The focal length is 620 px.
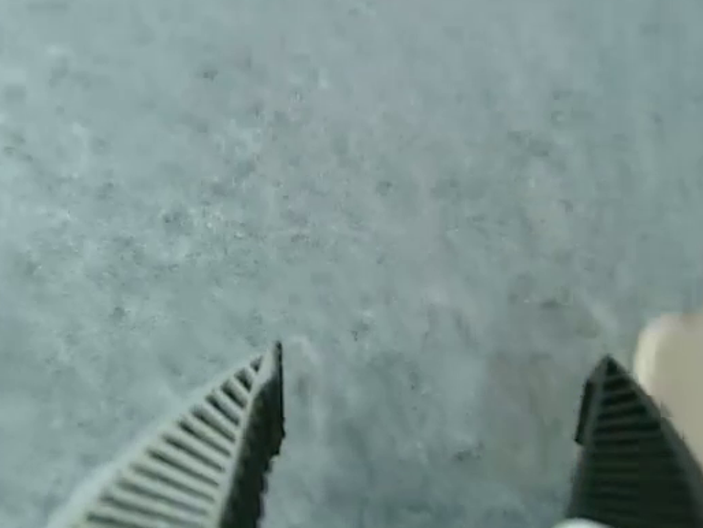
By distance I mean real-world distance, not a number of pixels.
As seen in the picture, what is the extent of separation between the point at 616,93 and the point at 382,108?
94 mm

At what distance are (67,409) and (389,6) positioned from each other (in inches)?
7.39

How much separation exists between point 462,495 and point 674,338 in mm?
87

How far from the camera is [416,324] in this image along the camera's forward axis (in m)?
0.199

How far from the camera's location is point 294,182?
0.708 feet

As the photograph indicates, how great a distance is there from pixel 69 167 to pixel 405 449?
0.141 meters

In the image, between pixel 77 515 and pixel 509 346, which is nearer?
pixel 77 515

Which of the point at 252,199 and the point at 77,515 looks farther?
the point at 252,199

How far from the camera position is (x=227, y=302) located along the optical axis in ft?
0.639

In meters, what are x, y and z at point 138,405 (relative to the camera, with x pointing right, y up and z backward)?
(-0.060, -0.040, -0.177)

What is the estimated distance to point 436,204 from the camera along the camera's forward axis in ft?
0.721

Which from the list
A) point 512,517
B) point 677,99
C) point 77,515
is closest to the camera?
point 77,515

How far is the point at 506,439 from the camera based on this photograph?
188 millimetres

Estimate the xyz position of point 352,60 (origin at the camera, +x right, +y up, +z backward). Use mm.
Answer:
(0, 79, -241)

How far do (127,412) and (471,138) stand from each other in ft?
0.497

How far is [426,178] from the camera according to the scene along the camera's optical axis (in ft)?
0.735

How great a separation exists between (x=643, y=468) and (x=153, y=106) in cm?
19.2

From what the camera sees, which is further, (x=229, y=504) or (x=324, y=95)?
(x=324, y=95)

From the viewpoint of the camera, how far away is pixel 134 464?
0.293ft

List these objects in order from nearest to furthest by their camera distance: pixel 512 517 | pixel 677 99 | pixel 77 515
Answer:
pixel 77 515 → pixel 512 517 → pixel 677 99

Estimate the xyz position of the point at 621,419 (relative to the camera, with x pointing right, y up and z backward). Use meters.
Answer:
(0.044, -0.025, -0.103)

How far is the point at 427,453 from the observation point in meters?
0.181

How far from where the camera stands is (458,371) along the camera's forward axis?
0.636 ft
